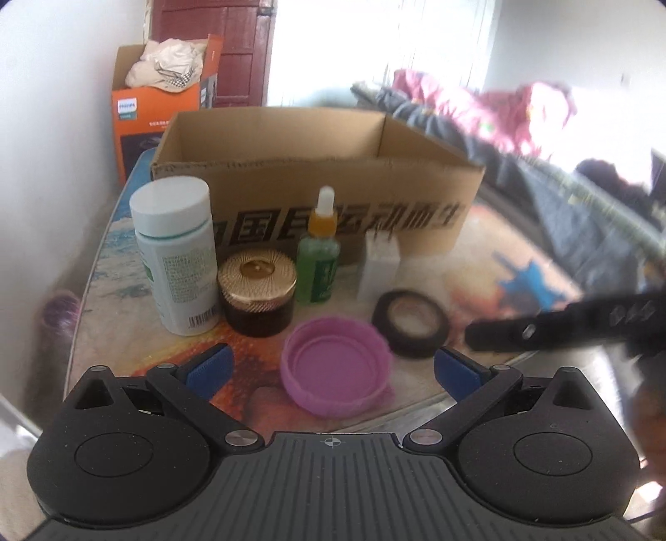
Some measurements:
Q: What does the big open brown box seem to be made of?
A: Cardboard
Q: What's the distance to the green dropper bottle seen at x=319, y=254 from the camera position? No need to be exact. Answer in a sentence.
A: That's 0.22 meters.
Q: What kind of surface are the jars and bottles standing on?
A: A table with a colourful printed top
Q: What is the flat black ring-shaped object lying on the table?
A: A roll of black tape
Q: For this image, is the camera closer to the white bottle seen at x=175, y=254 or not, when compared with the white charger seen at x=379, y=266? (yes/no)
A: yes
Q: Is it the point at x=432, y=251 or the upturned pink lid seen at x=337, y=371 that's closer to the camera? Answer in a sentence.
A: That's the upturned pink lid seen at x=337, y=371.
